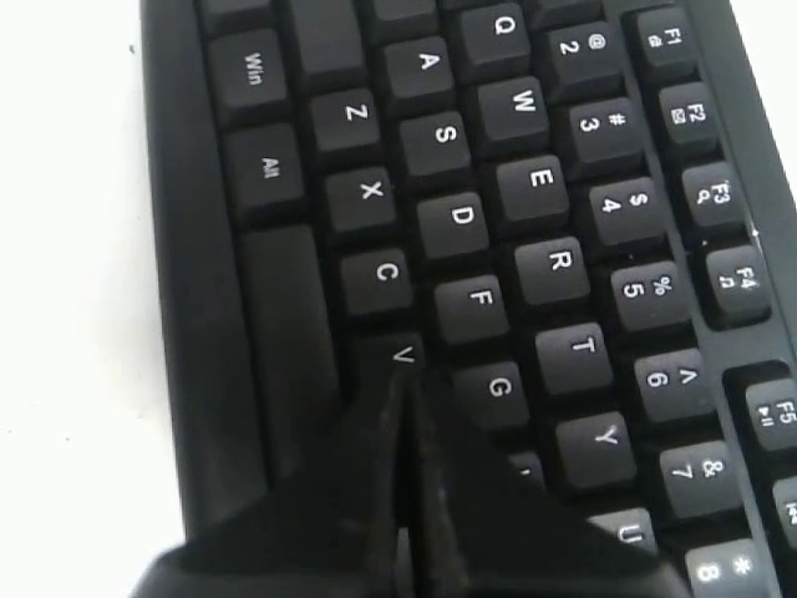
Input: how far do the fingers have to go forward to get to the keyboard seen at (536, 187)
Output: roughly 1.3 inches
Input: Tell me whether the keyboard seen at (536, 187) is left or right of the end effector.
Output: right
